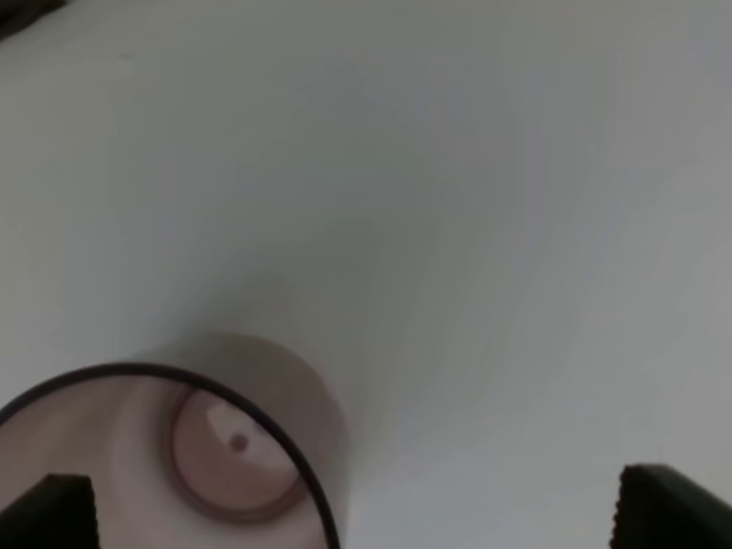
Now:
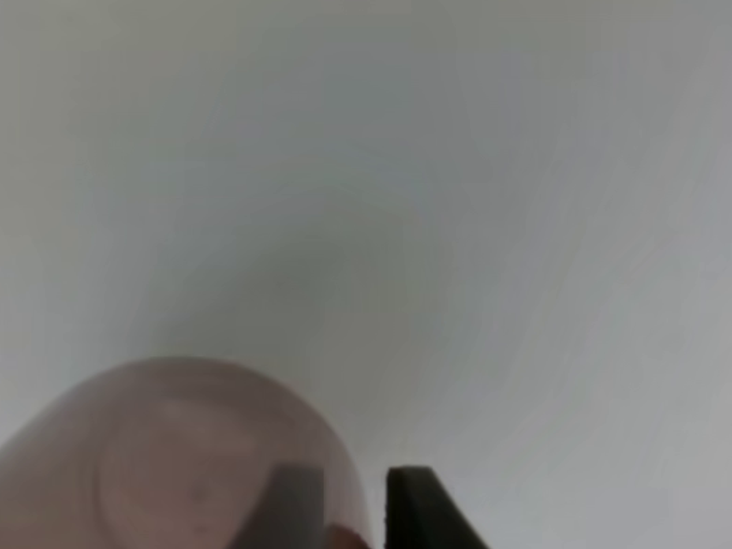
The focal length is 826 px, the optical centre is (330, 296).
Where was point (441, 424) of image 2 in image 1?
[450, 356]
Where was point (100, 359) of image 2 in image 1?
[180, 333]
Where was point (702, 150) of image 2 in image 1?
[625, 117]
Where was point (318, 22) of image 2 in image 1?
[319, 58]
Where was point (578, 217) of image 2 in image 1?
[536, 180]
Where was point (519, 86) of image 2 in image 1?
[476, 86]
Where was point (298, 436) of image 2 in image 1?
[338, 376]
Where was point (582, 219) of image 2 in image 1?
[539, 181]
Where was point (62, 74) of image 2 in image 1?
[134, 119]
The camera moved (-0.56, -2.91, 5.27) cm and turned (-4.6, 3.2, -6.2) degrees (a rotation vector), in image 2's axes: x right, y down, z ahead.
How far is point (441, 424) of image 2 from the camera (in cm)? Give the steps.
Match in image 1: (450, 356)
Lens distortion: small
Without the rotation = (450, 356) rotated by (4.6, -3.2, 6.2) degrees = (399, 300)
Shift in y = 300 - 424 = -124 px
Pixels from centre = 300 - 296 = 4 px
Depth = (focal length * move down - pixels from centre * move ahead) / shift = (826 * (-2.91) - 4 * 5.27) / (-124) = (-2403.66 - 21.08) / (-124) = -2424.74 / (-124) = 19.6 cm
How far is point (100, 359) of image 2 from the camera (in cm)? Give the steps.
Match in image 1: (180, 333)
Lens distortion: small
Without the rotation = (180, 333) rotated by (4.6, -3.2, 6.2) degrees = (132, 248)
Shift in y = 248 - 359 = -111 px
Pixels from centre = 248 - 296 = -48 px
Depth = (focal length * move down - pixels from centre * move ahead) / shift = (826 * (-2.91) - (-48) * 5.27) / (-111) = (-2403.66 - (-252.96)) / (-111) = -2150.7 / (-111) = 19.4 cm
